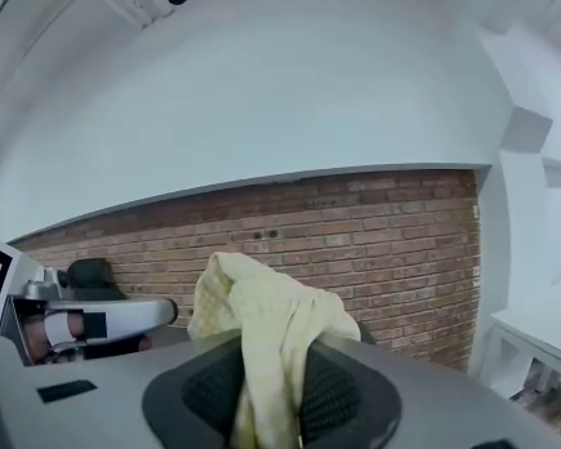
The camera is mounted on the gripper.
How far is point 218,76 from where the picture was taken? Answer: Maybe 75.7cm.
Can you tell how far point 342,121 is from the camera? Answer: 69.5cm from the camera.
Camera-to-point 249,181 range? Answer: 75.4cm, roughly.
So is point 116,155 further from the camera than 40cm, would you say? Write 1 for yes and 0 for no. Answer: 1
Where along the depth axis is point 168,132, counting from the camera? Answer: The depth is 77.2cm.
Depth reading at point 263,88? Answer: 73.2cm or so.
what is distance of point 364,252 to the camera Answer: Point 364,252 sits about 80.1cm away.
